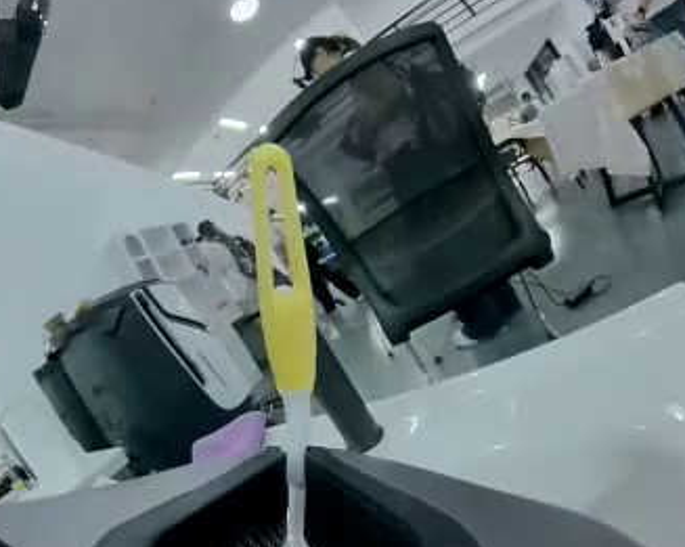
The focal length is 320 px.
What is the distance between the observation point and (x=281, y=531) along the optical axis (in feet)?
0.29

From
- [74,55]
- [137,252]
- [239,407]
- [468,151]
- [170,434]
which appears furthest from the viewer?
[74,55]

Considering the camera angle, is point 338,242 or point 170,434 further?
point 170,434

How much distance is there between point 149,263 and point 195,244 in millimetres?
742

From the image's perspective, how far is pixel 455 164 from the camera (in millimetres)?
720

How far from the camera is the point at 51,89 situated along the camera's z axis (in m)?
3.40

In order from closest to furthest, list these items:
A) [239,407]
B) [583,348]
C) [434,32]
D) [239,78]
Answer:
[583,348], [434,32], [239,407], [239,78]

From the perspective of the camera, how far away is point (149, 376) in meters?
1.20

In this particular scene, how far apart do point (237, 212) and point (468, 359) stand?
426.7cm

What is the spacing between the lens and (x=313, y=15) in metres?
5.11

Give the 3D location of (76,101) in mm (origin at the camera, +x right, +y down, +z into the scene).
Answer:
(-4353, -2989, 3894)

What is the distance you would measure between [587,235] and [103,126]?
6960mm

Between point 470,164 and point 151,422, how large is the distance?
1.48m

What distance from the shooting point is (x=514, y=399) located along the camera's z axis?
0.857 ft

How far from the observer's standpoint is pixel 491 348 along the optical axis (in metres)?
1.24

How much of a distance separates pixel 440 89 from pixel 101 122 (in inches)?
252.63

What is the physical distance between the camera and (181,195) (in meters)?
3.78

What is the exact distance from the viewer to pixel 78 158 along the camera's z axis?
2.63 m

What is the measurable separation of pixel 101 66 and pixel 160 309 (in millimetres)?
5117

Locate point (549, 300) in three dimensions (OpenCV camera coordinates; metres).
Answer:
(0.921, 0.111, 1.294)

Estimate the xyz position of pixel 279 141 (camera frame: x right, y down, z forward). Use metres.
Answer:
(-0.135, -0.295, 0.667)

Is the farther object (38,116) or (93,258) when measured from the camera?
(38,116)

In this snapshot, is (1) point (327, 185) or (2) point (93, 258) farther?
(2) point (93, 258)
